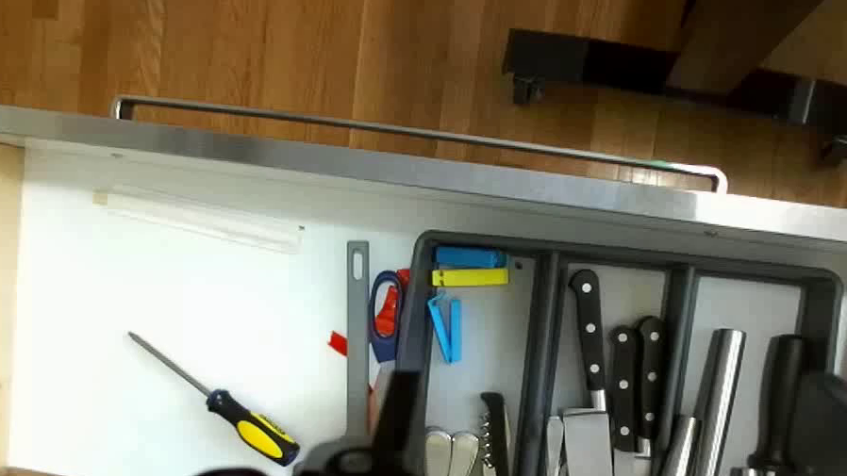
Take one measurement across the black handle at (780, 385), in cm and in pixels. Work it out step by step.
Physical size ≈ 11.0 cm
Opposite edges: (769, 468), (787, 334)
Size in the image = √((787 - 769)² + (468 - 334)²) = 135 px
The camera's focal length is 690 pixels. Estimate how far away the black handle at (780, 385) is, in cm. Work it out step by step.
Distance from the camera = focal length · physical size / size in the image = 690 · 11.0 / 135 = 56.2 cm
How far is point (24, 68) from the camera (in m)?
1.423
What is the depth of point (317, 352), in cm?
63.6
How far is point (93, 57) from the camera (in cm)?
139.7
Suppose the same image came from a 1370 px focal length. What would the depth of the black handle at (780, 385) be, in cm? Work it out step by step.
Distance from the camera = focal length · physical size / size in the image = 1370 · 11.0 / 135 = 111.6 cm
